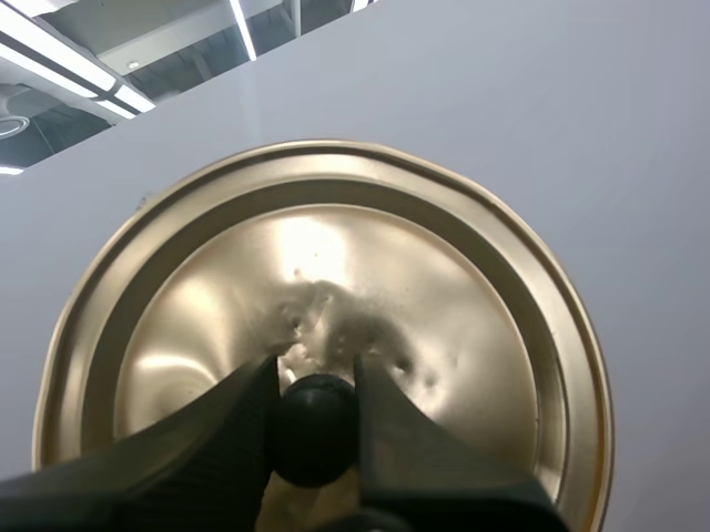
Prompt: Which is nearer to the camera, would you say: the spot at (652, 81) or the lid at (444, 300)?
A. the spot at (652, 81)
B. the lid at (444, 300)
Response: B. the lid at (444, 300)

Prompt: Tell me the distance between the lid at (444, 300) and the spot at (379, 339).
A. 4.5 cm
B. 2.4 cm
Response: B. 2.4 cm

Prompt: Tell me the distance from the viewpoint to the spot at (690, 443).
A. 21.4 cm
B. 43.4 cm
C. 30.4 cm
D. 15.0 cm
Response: B. 43.4 cm

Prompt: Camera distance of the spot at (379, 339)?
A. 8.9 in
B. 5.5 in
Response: B. 5.5 in

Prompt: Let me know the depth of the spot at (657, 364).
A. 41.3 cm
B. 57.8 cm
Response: A. 41.3 cm

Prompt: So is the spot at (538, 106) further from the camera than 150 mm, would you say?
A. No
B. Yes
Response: B. Yes

